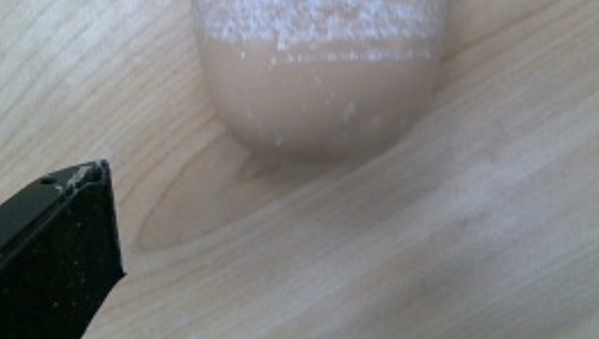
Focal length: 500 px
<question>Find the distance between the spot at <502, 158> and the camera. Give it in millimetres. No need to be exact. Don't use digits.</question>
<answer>one hundred thirty-three millimetres</answer>
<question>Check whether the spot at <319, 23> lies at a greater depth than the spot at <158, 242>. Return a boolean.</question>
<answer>false</answer>
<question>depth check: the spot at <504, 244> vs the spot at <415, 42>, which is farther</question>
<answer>the spot at <504, 244></answer>
